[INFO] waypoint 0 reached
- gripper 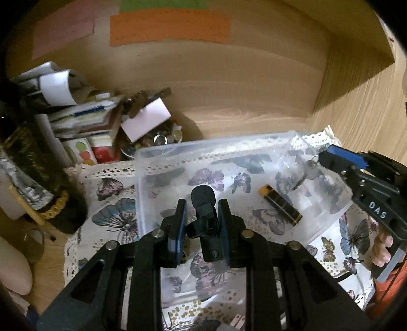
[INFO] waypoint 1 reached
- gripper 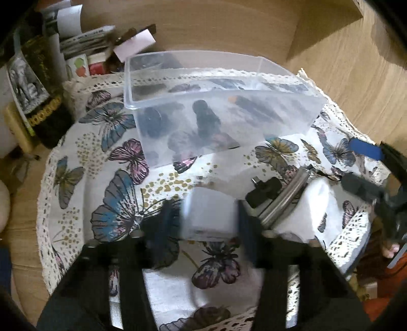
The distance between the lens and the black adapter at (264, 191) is 0.143m.
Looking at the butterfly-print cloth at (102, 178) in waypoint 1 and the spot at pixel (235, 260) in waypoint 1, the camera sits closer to the spot at pixel (235, 260) in waypoint 1.
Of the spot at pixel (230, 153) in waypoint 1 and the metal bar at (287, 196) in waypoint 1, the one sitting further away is the spot at pixel (230, 153) in waypoint 1.
